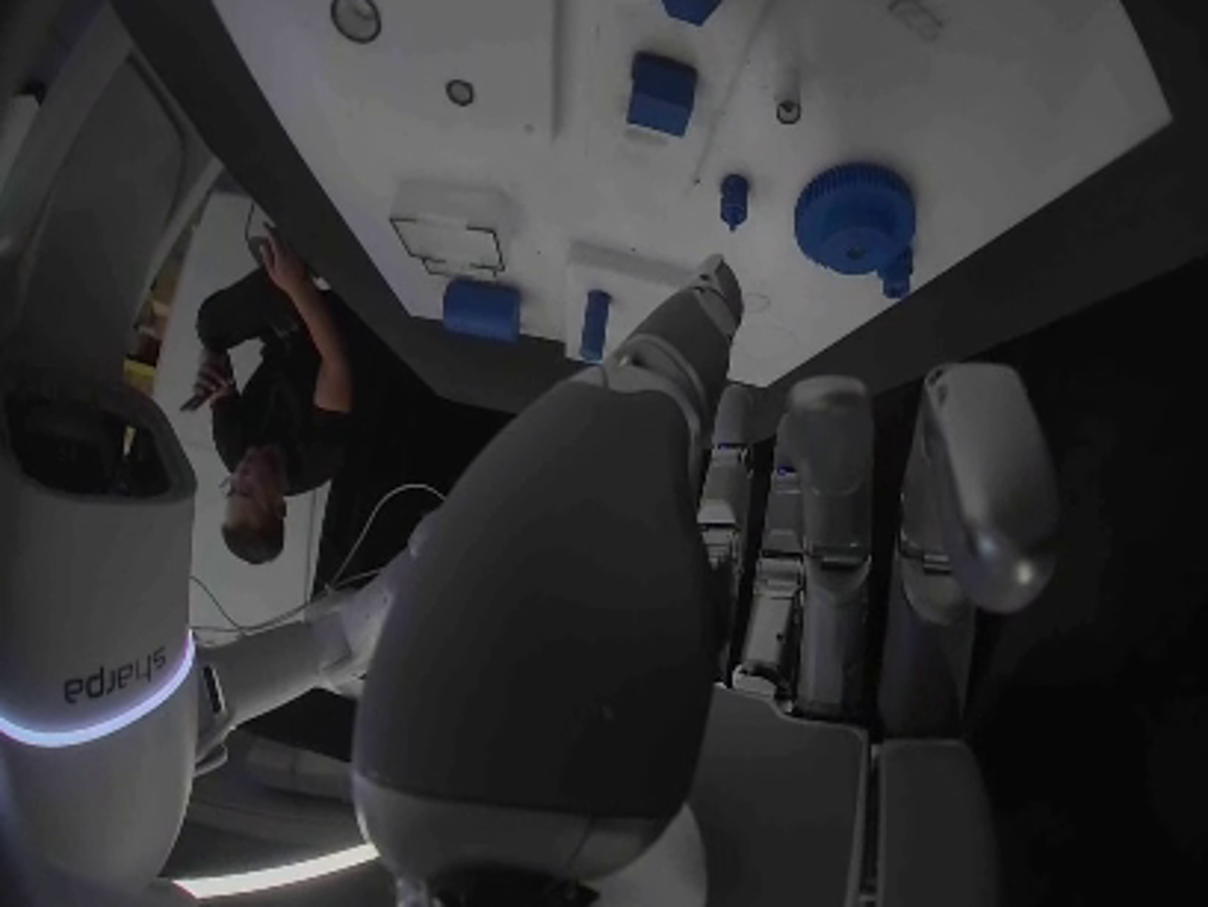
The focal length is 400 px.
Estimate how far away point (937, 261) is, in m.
0.19
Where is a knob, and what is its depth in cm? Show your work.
Location: (858, 208)
Opposite edges: (855, 163), (855, 276)
Size in the image = 276 - 163 = 113 px
Actual size ≈ 4.9 cm
Distance from the camera = focal length · actual size / size in the image = 400 · 4.9 / 113 = 17.3 cm
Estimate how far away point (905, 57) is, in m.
0.10
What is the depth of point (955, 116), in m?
0.11
